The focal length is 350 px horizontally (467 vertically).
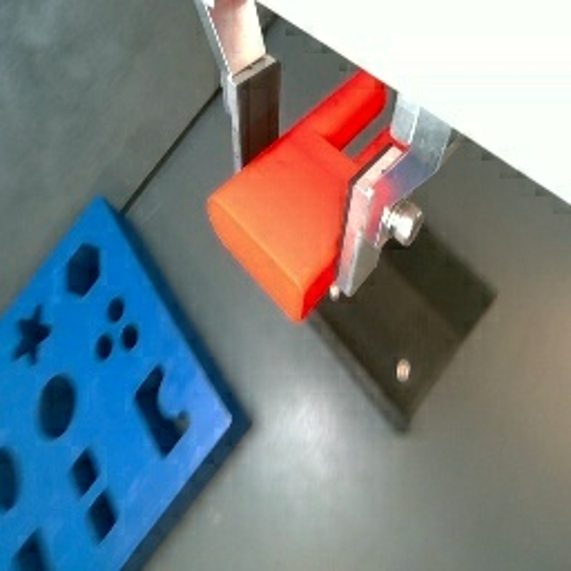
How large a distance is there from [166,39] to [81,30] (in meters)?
0.081

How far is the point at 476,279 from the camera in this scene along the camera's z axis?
25.7 cm

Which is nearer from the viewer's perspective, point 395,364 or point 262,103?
point 262,103

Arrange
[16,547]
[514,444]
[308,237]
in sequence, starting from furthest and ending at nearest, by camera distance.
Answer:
[16,547] > [514,444] > [308,237]

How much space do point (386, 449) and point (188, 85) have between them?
344 mm

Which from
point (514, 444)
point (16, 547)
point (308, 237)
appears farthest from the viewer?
point (16, 547)

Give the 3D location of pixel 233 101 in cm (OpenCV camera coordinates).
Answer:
(-1.8, -5.6, 14.0)

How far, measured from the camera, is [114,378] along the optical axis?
30.2 centimetres

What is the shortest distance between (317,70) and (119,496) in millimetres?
363

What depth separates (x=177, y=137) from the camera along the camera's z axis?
1.303 ft

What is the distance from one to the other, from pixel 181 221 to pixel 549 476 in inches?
14.33

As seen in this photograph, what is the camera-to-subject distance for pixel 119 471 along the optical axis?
28.1 cm

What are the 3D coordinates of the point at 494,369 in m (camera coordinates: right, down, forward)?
(0.170, 0.048, 0.274)

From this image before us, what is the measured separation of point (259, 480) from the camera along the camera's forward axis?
30.1 cm

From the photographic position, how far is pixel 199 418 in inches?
10.78

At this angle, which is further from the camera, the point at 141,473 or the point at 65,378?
the point at 65,378

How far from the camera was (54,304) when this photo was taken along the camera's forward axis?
0.336 m

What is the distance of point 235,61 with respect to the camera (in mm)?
135

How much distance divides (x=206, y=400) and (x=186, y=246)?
0.145 meters

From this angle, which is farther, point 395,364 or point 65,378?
point 65,378

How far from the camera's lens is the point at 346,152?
351 mm

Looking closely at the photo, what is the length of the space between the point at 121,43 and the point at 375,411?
0.368m

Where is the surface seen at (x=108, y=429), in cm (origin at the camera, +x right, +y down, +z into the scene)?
(-14.4, 9.0, 29.2)
